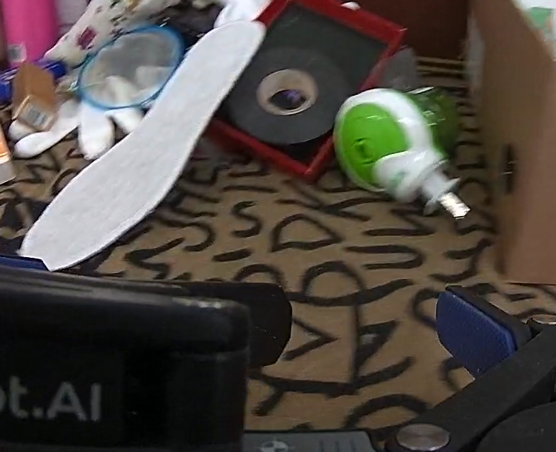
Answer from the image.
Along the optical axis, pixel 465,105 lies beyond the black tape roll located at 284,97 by 6.1 cm.
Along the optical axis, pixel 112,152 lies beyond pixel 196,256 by 6.0 cm.
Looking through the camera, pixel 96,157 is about 33.4 cm away.
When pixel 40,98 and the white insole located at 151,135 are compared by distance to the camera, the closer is the white insole located at 151,135.
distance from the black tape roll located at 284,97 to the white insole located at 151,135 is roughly 8.9 cm
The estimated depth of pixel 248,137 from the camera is 31.5 cm.
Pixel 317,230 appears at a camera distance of 27.3 cm.
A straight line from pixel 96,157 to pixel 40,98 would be 8.4 cm long.
